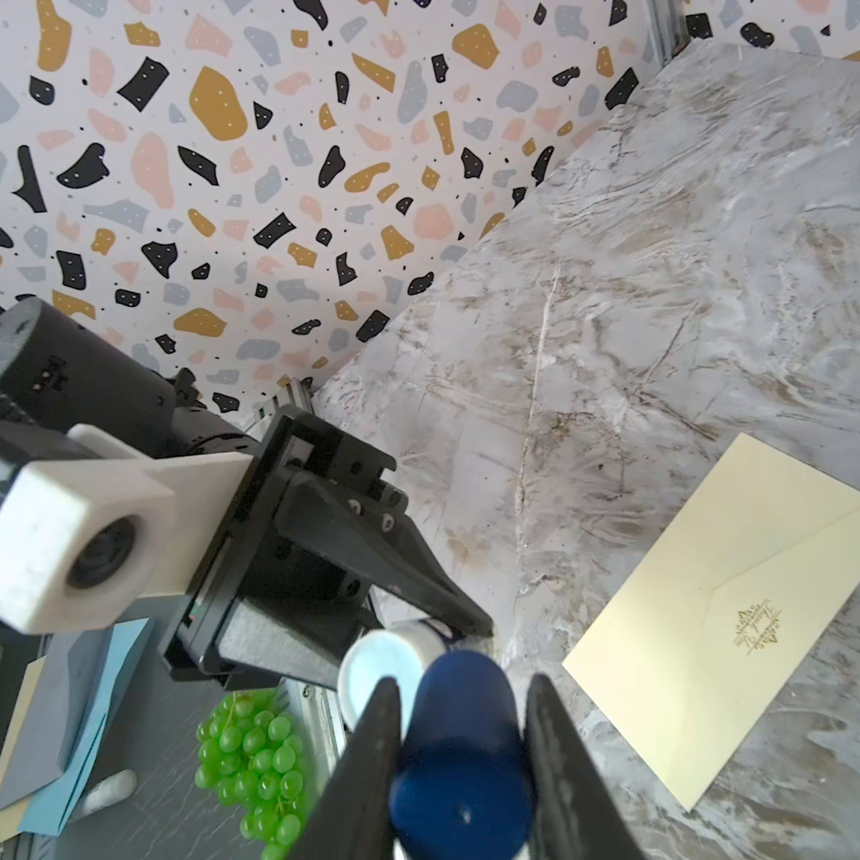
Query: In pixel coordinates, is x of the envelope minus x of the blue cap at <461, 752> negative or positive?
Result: positive
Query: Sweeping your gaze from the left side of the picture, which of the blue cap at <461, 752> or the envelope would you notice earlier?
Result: the blue cap
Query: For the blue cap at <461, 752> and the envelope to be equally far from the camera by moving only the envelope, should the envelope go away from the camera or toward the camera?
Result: toward the camera
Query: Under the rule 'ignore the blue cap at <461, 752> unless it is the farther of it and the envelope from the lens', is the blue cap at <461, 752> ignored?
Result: yes
